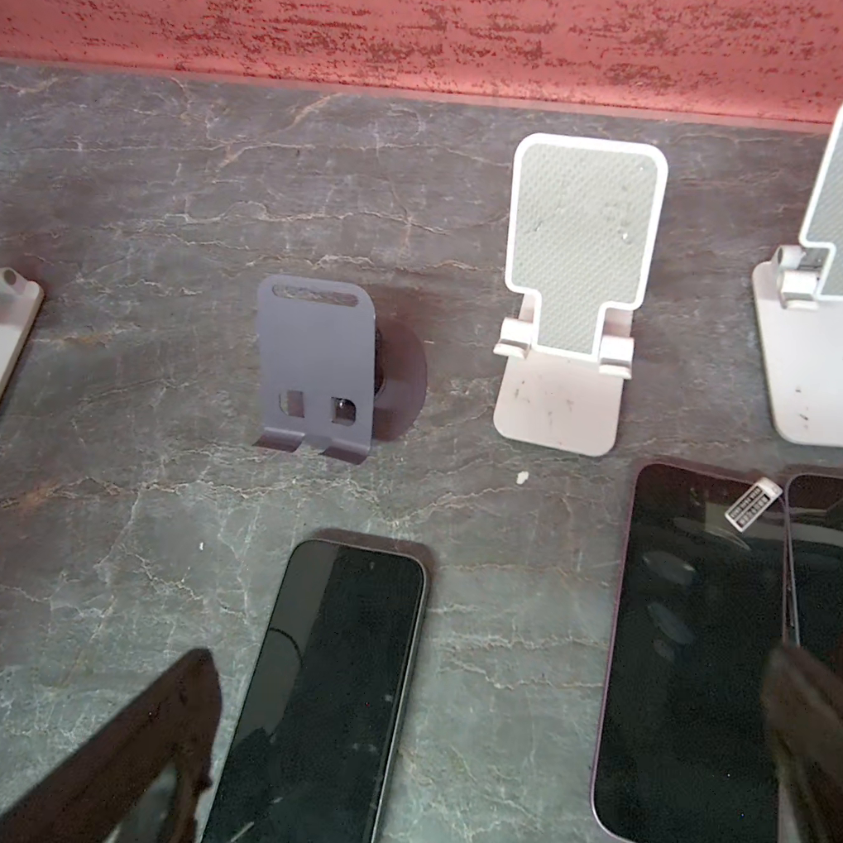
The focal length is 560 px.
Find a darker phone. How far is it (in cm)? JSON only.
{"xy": [296, 807], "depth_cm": 22.8}
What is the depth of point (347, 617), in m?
0.26
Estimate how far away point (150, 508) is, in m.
0.30
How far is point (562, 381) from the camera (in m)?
0.31
